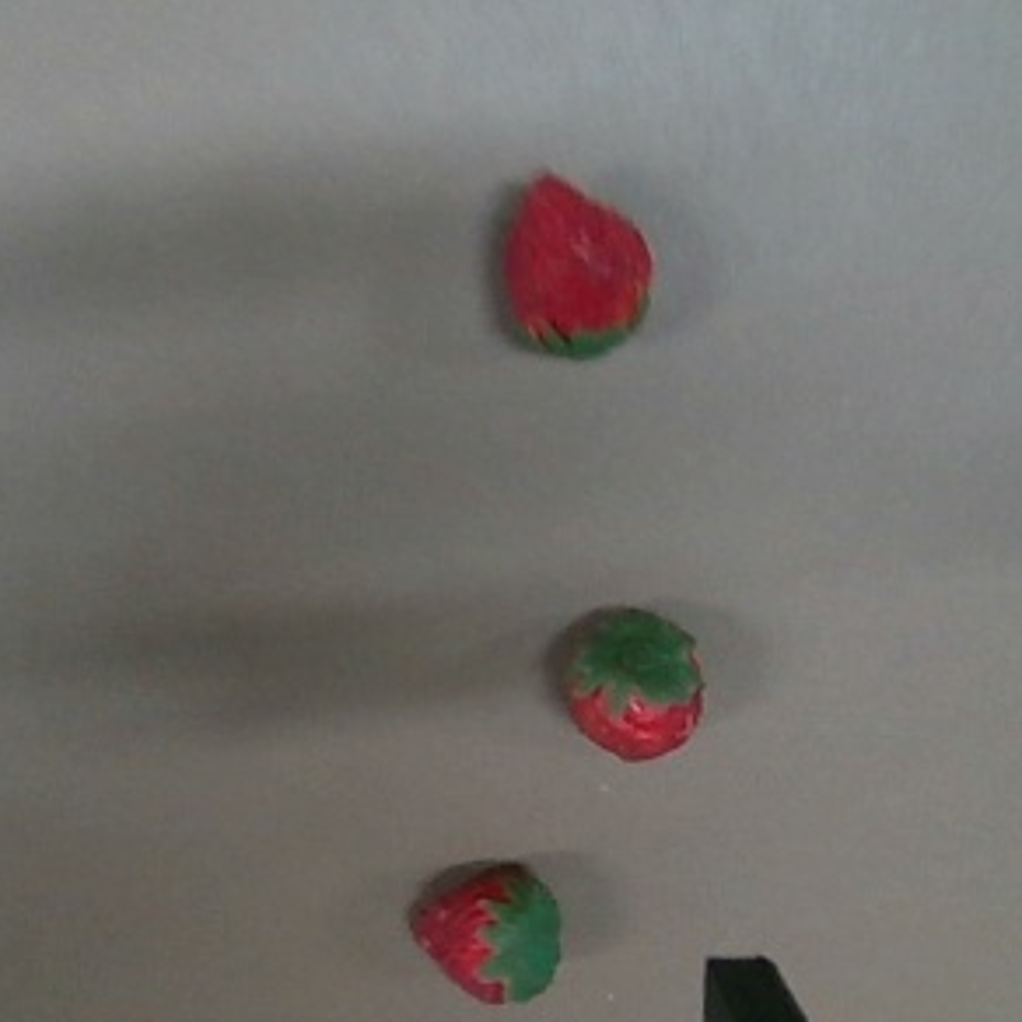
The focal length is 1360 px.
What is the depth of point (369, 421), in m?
0.319
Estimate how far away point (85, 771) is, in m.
0.346
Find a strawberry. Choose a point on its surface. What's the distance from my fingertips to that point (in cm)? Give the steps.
Where the fingertips would meet: pixel (308, 985), depth ~ 16.4 cm
Strawberry: pixel (579, 260), depth ~ 28.3 cm
Ahead = object depth - fingertip depth = 28.3 - 16.4 = 11.9 cm
Right of the fingertips ~ 4.9 cm
Down from the fingertips ~ -10.8 cm
Distance = sqrt(ahead**2 + right**2 + down**2) = sqrt(11.9**2 + 4.9**2 + (-10.8)**2) = 16.8 cm
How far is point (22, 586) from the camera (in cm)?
33.4
